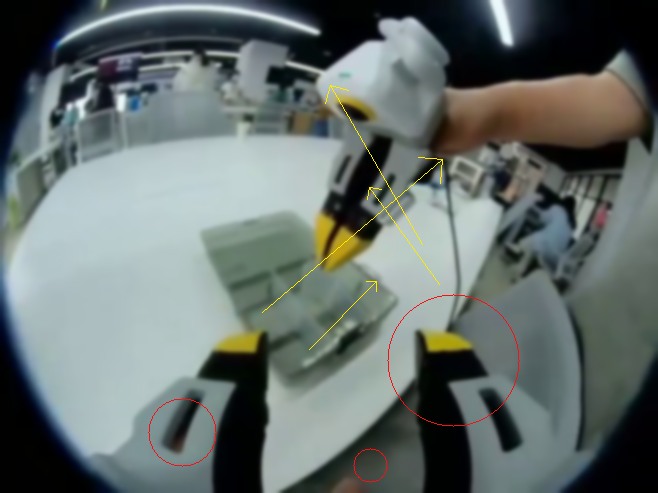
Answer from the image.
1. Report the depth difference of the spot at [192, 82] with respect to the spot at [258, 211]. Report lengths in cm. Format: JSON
{"result_cm": 111.9}
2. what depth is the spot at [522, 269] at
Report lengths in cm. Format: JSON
{"result_cm": 204.1}
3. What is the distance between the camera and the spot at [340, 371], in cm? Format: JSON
{"result_cm": 20.7}
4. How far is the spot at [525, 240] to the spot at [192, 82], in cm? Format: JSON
{"result_cm": 449.6}
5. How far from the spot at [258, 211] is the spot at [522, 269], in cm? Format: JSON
{"result_cm": 303.1}
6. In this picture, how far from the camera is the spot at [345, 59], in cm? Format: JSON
{"result_cm": 9.9}
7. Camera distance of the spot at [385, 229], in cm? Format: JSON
{"result_cm": 49.3}
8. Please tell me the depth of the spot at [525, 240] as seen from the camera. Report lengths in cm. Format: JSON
{"result_cm": 209.0}
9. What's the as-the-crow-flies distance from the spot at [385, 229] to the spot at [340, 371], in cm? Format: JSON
{"result_cm": 34.7}
